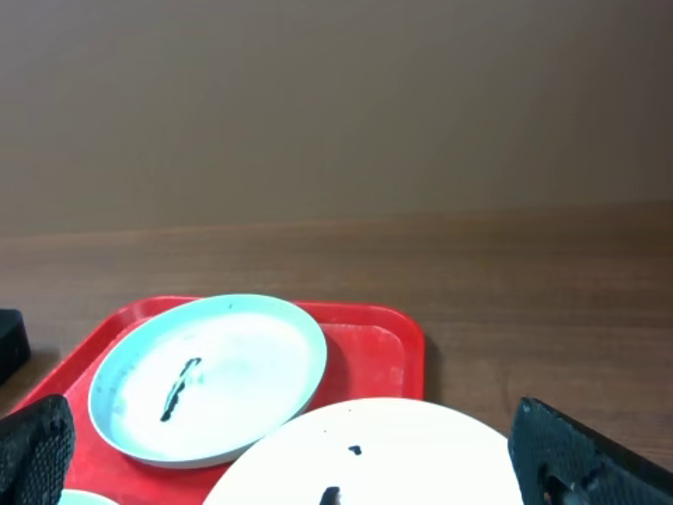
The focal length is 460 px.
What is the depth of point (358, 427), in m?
0.282
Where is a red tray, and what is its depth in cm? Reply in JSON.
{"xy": [375, 337], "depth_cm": 39.7}
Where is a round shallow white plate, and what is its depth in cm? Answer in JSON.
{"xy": [209, 376], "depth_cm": 37.4}
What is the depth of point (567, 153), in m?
0.542
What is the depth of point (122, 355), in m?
0.394
